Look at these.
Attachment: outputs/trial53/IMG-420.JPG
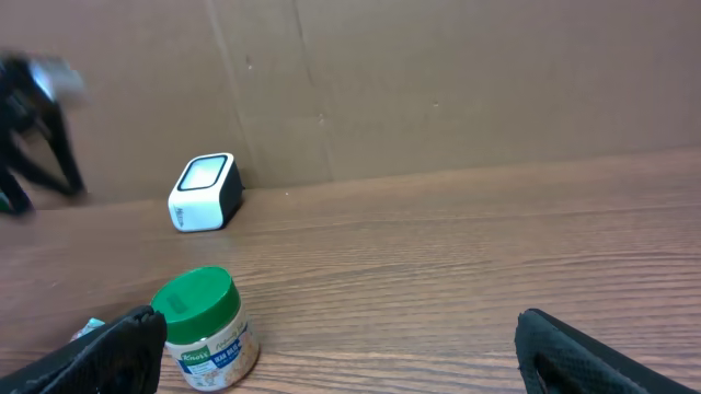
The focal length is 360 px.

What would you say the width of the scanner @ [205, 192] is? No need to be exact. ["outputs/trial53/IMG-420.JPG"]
122mm

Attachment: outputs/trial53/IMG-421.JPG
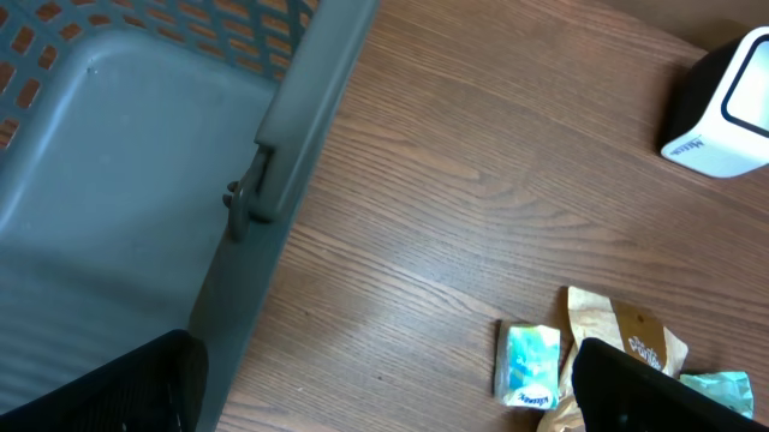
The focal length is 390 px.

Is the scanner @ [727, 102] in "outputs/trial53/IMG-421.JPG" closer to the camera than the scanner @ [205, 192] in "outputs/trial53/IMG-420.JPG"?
Yes

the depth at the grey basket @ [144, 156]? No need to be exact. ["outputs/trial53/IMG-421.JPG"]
340mm

